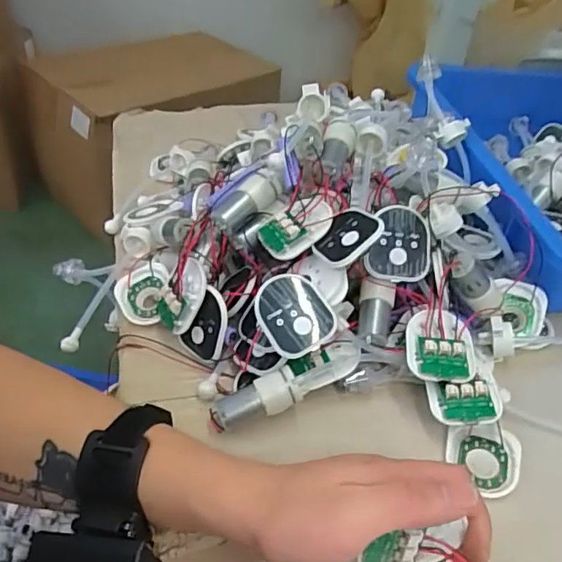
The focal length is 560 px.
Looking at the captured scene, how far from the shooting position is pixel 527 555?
337 millimetres

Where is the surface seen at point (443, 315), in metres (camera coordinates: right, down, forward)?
(0.124, 0.026, 0.425)

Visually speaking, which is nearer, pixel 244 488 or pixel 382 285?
pixel 244 488

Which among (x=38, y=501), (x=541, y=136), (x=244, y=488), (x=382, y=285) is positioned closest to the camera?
(x=244, y=488)

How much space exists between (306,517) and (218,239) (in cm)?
26.6

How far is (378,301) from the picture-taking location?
0.424 metres

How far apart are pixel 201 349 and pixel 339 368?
4.34 inches

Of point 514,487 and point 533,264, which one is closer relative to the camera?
point 514,487

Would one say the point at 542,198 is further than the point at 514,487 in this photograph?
Yes

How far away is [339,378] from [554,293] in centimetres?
22.2

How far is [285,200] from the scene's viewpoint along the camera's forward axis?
0.470 m

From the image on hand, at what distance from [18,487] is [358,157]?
0.359 meters

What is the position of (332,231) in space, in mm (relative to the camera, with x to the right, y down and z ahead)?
(39, -37, 418)

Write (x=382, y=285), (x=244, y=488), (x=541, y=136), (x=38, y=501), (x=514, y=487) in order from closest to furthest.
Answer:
(x=244, y=488) → (x=38, y=501) → (x=514, y=487) → (x=382, y=285) → (x=541, y=136)

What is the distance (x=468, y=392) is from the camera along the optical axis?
0.394 meters

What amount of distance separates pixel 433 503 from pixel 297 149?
29.6 cm

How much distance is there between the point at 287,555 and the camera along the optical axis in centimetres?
25.9

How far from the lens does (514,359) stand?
0.466 metres

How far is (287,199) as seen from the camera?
0.468 metres

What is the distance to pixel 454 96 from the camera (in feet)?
2.446

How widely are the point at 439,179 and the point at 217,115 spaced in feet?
1.475

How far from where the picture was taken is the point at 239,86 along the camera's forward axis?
187.8cm

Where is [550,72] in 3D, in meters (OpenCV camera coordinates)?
(0.373, -0.288, 0.769)
